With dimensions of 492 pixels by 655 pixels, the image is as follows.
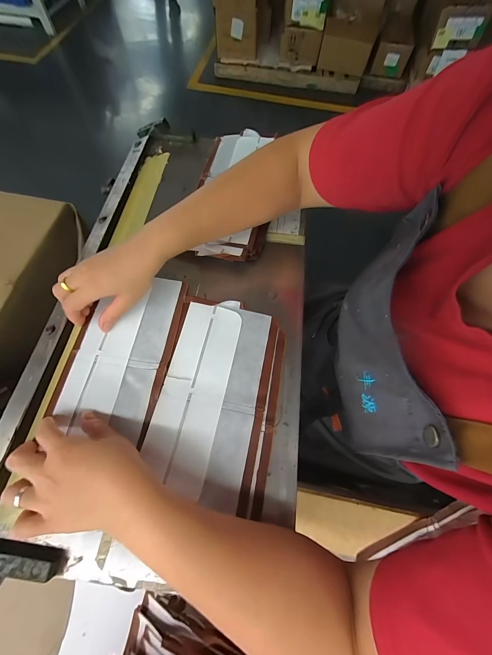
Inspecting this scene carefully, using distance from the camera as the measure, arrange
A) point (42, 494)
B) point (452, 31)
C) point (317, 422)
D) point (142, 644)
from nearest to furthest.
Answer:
point (42, 494)
point (142, 644)
point (317, 422)
point (452, 31)

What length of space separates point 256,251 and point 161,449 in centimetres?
26.7

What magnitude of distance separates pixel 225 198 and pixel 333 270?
1.063 ft

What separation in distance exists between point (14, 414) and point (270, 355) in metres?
0.28

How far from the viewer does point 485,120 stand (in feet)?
0.54

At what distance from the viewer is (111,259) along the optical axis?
285 millimetres

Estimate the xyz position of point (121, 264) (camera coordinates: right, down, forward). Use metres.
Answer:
(-0.133, -0.068, 0.287)

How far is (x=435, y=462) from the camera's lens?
0.574 feet

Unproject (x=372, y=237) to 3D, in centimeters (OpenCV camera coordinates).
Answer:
(22.6, -16.1, 47.9)

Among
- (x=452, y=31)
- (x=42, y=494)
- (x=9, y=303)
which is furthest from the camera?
(x=452, y=31)

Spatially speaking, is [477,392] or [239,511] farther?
[239,511]

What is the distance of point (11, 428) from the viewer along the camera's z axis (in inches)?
10.75

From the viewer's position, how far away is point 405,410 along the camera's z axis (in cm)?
20.9

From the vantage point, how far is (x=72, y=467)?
221 mm

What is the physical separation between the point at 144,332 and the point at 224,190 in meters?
0.19

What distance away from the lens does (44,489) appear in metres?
0.22

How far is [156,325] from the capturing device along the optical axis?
1.089ft

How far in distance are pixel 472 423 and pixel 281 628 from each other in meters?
0.19

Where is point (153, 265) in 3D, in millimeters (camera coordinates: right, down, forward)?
(-104, -70, 301)

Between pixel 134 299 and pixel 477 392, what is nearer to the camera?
pixel 477 392

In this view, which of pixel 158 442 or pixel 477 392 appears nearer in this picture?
pixel 477 392

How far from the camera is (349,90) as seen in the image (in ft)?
6.74

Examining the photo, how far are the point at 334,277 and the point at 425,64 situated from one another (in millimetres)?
2193
